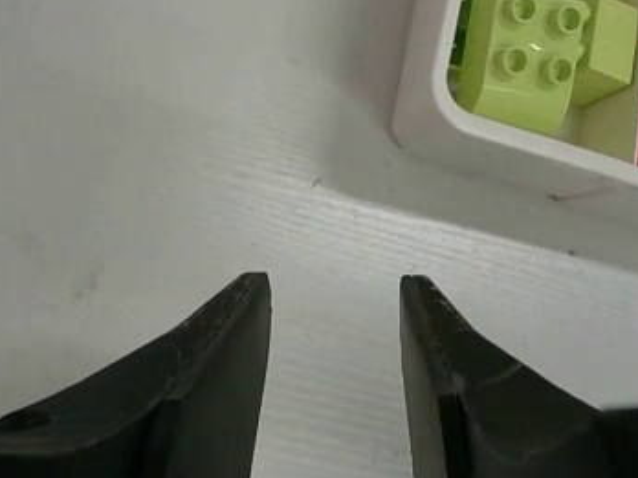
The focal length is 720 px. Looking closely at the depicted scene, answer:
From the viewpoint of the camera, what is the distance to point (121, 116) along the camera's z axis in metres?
0.243

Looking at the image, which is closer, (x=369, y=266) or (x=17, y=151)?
(x=17, y=151)

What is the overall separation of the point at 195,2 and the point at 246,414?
0.572 ft

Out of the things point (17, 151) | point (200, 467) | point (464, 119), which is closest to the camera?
point (200, 467)

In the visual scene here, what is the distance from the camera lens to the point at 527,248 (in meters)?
0.279

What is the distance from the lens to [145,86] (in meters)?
0.246

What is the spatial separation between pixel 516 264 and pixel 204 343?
0.196m

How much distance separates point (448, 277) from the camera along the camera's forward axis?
26.9 cm

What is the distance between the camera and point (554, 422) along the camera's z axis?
73 mm

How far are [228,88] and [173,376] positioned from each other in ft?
0.578

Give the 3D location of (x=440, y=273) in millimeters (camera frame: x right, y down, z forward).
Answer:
(46, 13, 268)

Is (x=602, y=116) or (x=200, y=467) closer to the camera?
(x=200, y=467)

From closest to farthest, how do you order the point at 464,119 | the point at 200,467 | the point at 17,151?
the point at 200,467, the point at 464,119, the point at 17,151

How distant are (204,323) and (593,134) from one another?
0.211 meters

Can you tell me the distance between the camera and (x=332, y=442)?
25.1 cm

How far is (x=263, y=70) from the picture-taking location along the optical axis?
0.844 feet

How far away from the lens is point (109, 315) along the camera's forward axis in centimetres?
23.6

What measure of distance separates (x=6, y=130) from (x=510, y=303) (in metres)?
0.188

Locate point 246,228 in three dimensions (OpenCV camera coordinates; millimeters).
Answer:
(-25, -4, 251)

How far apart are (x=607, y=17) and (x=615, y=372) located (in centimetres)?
14.0

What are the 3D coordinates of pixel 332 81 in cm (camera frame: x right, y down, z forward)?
(0.5, -5.8, 26.4)

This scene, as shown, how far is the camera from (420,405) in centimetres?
11.3
